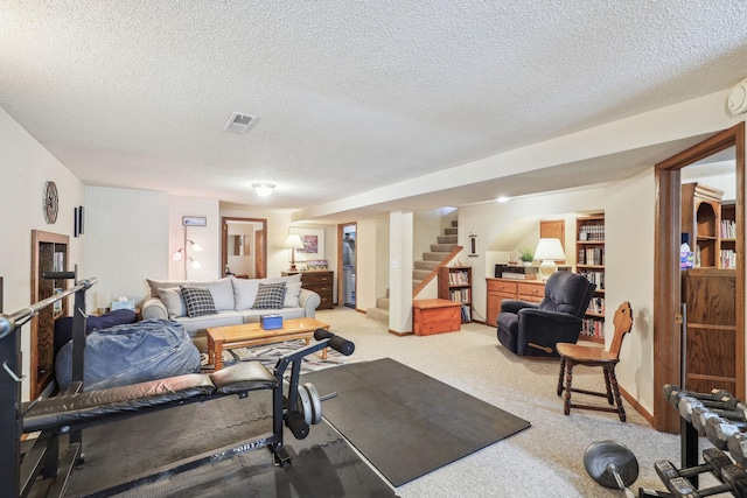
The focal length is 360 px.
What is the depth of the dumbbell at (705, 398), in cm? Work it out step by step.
Edge pixels: (663, 394), (739, 402)
Physical size: about 36.1 cm
Apparent size = sqrt((739 - 663)^2 + (402 - 394)^2) = 76 px
Depth = focal length * physical size / apparent size = 360 * 36.1 / 76 = 171.0 cm
